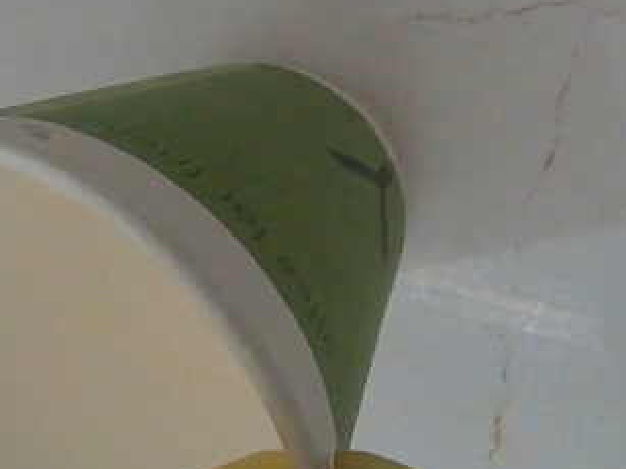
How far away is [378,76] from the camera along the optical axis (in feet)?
0.603

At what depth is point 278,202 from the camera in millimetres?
107

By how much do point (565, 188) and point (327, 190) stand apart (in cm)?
8.0

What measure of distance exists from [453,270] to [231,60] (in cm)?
7.4

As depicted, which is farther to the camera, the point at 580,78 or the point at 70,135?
the point at 580,78

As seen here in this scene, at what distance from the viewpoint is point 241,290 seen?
0.083m

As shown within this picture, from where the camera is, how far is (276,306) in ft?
0.288

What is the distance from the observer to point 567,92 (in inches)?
6.91

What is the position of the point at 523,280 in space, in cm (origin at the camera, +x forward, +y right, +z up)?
(19.5, 5.1, -1.1)

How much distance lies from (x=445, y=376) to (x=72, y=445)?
102 mm

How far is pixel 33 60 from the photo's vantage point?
0.202m

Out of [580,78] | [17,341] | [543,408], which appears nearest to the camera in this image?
[17,341]

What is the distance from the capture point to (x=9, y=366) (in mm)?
140

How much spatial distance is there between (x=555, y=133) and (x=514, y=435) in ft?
0.268

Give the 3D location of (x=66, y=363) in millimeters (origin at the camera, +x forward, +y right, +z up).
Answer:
(146, -45, -23)

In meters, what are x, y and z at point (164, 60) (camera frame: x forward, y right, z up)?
(0.194, -0.036, 0.043)

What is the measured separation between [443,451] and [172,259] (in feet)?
0.525

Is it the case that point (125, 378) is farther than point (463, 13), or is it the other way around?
point (463, 13)

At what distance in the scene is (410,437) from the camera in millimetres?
219

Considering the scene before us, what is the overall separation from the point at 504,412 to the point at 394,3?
108 mm

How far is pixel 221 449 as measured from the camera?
14.2 centimetres

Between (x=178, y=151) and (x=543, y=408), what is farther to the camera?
(x=543, y=408)

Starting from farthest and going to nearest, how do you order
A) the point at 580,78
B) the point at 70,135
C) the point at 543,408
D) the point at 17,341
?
the point at 543,408
the point at 580,78
the point at 17,341
the point at 70,135
